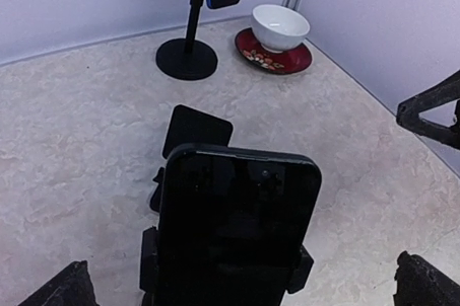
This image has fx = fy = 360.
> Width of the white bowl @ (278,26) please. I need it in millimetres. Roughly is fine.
The breadth of the white bowl @ (278,26) is about 114mm.
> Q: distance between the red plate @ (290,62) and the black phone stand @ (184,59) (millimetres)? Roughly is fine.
Measured in 3D, the distance from the red plate @ (290,62) to the black phone stand @ (184,59) is 208mm.
